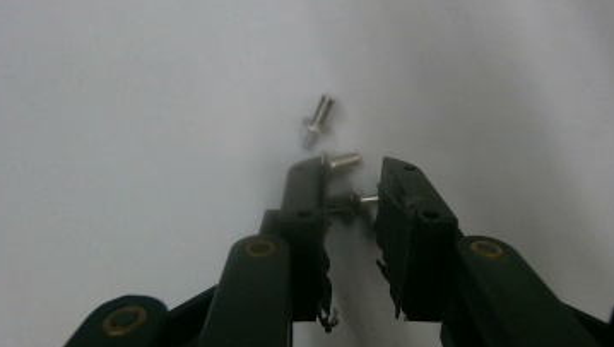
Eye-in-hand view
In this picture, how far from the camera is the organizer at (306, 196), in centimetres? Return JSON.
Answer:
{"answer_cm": null}
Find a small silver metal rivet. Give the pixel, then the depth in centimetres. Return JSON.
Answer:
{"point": [354, 200], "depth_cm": 11.2}
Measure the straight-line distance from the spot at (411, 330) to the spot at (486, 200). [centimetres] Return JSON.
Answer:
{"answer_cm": 4.5}
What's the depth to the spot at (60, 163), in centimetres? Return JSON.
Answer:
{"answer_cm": 11.8}
